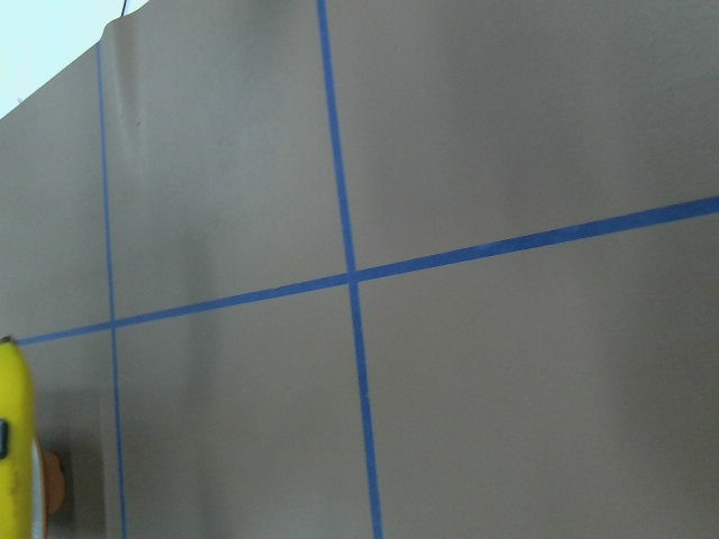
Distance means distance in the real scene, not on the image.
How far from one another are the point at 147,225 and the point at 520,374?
0.489 meters

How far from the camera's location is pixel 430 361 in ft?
1.374

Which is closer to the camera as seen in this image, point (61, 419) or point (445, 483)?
point (445, 483)

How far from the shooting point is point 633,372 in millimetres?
335

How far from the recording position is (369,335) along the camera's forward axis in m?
0.454

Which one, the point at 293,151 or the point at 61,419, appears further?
the point at 61,419

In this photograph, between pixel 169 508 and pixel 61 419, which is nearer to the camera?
pixel 169 508

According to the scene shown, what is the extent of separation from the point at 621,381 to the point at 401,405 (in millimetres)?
171

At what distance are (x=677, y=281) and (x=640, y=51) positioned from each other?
5.97 inches

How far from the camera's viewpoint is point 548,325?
0.367 metres

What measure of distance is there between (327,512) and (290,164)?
0.332 meters

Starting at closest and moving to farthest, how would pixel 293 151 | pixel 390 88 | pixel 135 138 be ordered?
pixel 390 88, pixel 293 151, pixel 135 138

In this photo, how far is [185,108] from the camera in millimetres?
613

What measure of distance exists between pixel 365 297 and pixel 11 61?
1148mm

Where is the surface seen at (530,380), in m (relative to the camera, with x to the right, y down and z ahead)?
(0.123, 0.081, 0.373)

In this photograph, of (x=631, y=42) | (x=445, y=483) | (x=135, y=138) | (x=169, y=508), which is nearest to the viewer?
(x=631, y=42)

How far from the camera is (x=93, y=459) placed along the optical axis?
71.1 cm

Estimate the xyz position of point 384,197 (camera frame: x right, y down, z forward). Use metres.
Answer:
(0.022, -0.061, 0.449)

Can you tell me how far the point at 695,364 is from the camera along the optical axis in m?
0.316

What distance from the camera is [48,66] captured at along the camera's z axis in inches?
41.17

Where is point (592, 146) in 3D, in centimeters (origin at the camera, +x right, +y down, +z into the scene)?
(15.9, -8.3, 35.4)

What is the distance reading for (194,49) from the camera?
1.986 ft

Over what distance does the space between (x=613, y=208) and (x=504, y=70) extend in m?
0.133
